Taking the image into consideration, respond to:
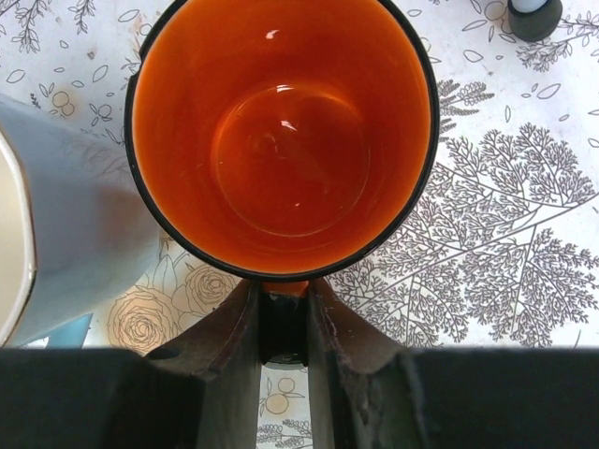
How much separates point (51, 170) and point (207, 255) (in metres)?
0.045

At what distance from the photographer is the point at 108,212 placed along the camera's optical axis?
4.98 inches

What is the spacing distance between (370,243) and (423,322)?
0.340 ft

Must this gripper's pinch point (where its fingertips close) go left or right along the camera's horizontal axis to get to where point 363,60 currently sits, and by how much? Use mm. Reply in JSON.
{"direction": "right", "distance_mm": 27}

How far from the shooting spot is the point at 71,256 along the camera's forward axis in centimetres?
10.6

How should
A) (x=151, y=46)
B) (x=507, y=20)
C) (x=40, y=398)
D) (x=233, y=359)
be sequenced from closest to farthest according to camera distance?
(x=40, y=398), (x=233, y=359), (x=151, y=46), (x=507, y=20)

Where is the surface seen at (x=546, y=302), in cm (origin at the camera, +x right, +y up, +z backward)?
(11.7, -3.7, -19.5)

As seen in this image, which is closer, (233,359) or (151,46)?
(233,359)

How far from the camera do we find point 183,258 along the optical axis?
20.1 cm

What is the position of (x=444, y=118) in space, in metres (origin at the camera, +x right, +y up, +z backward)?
(0.068, 0.050, -0.194)

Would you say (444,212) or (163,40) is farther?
(444,212)

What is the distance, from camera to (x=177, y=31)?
0.376ft

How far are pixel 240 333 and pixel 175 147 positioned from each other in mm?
77

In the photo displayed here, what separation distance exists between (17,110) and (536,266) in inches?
8.37

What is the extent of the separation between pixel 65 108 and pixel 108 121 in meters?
0.024

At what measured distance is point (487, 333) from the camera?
196 mm

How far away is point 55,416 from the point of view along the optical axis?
0.030m

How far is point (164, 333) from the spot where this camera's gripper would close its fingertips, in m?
0.091

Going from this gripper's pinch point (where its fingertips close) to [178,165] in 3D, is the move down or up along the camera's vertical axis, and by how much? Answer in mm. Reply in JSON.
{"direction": "up", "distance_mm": 40}

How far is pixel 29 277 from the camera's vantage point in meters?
0.089

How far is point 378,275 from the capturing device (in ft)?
0.649

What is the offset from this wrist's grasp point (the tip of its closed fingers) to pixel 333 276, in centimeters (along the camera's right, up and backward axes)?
(2.2, -0.5, -5.0)

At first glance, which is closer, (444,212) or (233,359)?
(233,359)

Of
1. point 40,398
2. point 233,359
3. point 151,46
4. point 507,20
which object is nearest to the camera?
point 40,398

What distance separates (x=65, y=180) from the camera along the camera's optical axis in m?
0.105

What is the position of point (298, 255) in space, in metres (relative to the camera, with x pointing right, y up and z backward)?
(-0.001, -0.010, -0.135)

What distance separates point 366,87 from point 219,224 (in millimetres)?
72
